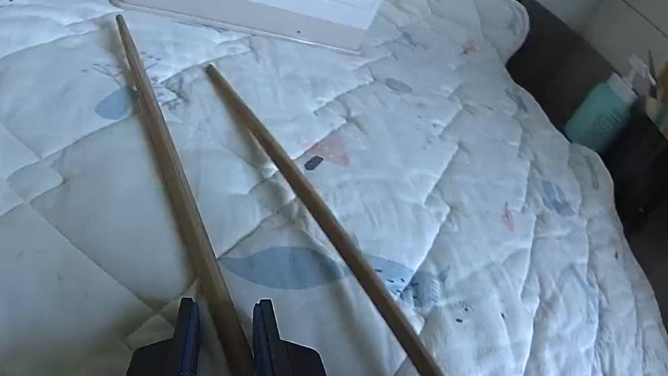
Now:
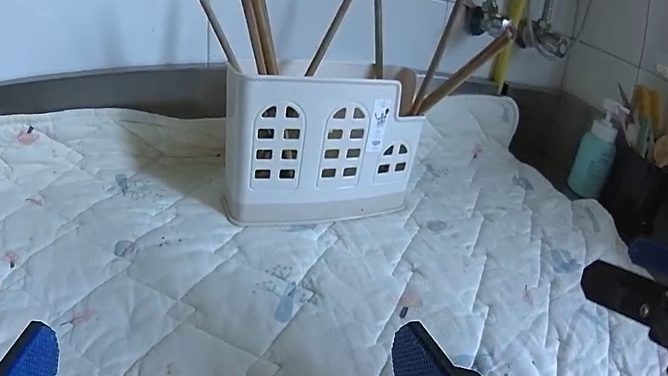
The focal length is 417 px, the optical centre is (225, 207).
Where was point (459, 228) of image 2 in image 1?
[428, 100]
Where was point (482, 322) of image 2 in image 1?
[437, 225]
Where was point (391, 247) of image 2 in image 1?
[325, 82]
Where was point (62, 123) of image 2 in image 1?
out of view
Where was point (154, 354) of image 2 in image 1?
out of view
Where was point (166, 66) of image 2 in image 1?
out of view
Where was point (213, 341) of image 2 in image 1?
out of view
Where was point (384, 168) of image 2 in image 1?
out of view
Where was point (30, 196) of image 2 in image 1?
out of view
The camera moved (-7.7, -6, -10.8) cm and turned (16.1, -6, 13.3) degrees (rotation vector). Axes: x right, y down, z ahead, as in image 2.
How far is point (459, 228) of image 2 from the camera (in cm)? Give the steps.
Same point in image 1: (428, 100)
Lens distortion: too large to triangulate
Estimated depth ≈ 39.0 cm
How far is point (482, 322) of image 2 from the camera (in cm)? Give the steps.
Same point in image 1: (437, 225)
Lens distortion: too large to triangulate
Estimated depth ≈ 27.9 cm
